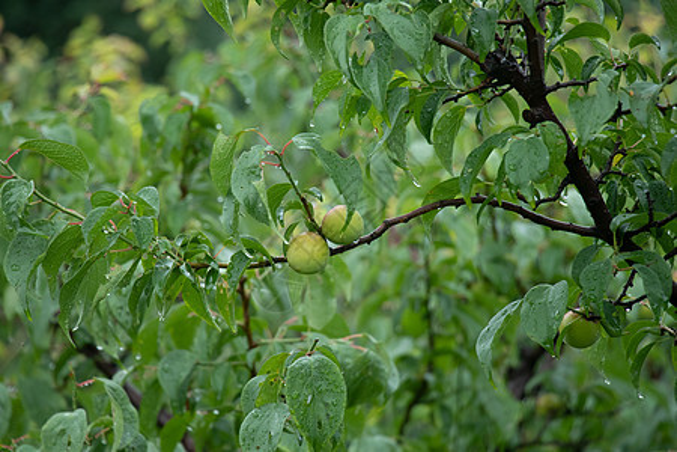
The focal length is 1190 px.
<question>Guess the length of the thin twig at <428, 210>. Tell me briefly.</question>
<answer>It measures roughly 392 mm.</answer>
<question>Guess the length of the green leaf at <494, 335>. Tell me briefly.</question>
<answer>It measures roughly 70 mm.</answer>
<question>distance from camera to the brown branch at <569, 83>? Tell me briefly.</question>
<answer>Approximately 1096 mm.</answer>
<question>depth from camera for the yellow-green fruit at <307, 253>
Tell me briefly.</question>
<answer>That's 1132 mm.</answer>
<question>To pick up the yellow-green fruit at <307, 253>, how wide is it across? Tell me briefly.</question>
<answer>Somewhere near 40 mm.</answer>
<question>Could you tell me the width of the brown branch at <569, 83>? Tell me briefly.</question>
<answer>Close to 6 mm.</answer>
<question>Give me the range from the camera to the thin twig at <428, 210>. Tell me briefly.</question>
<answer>That's 1138 mm.</answer>
